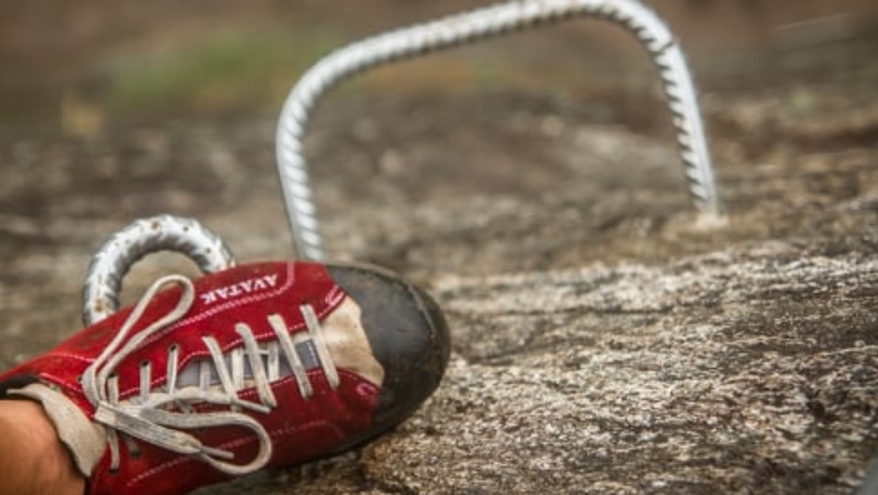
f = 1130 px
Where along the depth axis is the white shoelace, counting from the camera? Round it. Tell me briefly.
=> The depth of the white shoelace is 23 inches.
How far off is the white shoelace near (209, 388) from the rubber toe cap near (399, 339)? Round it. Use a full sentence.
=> The Euclidean distance from the rubber toe cap near (399, 339) to the white shoelace near (209, 388) measures 4 inches.
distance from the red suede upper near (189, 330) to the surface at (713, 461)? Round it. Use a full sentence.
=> The distance of the red suede upper near (189, 330) from the surface at (713, 461) is about 11 inches.
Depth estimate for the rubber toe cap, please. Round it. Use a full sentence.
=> From the viewpoint of this photo, the rubber toe cap is 23 inches away.
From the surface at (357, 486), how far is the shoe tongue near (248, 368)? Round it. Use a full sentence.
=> Taking depth into account, the surface at (357, 486) and the shoe tongue near (248, 368) are 3 inches apart.
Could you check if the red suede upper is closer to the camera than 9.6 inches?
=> no
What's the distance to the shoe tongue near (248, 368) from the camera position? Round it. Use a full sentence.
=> The distance from the camera to the shoe tongue near (248, 368) is 23 inches.
